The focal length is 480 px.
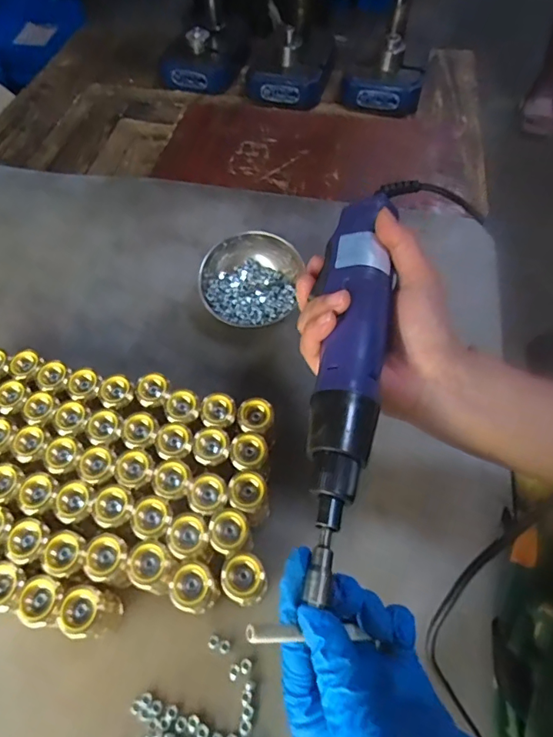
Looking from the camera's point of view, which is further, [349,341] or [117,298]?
[117,298]

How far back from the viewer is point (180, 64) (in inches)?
28.99

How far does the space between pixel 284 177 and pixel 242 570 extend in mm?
503

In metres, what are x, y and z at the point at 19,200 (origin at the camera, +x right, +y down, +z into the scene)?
(-0.354, -0.232, 0.611)

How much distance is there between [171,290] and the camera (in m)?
0.542

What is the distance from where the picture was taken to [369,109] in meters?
0.739

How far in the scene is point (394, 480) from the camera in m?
0.444

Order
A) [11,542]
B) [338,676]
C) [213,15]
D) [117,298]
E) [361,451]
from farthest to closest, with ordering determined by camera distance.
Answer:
[213,15] > [117,298] > [11,542] > [361,451] > [338,676]

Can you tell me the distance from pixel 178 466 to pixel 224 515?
5.5 cm

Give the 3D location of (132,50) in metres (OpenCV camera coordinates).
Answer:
(-0.267, -0.593, 0.815)

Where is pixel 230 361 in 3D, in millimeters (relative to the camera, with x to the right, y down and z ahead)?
(-50, -8, 501)

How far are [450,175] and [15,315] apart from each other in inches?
23.33

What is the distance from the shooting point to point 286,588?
0.805 ft

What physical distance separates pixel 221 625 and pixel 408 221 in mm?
481

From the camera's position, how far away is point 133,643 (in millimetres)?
384

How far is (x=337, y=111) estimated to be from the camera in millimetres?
732

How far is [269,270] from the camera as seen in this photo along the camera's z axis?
1.755 ft

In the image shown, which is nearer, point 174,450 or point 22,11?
point 174,450

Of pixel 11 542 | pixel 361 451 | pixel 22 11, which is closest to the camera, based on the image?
pixel 361 451

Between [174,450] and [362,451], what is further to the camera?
[174,450]

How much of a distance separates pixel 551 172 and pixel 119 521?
162.7cm

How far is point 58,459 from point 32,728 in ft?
0.617

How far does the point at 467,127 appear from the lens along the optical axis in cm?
71.1
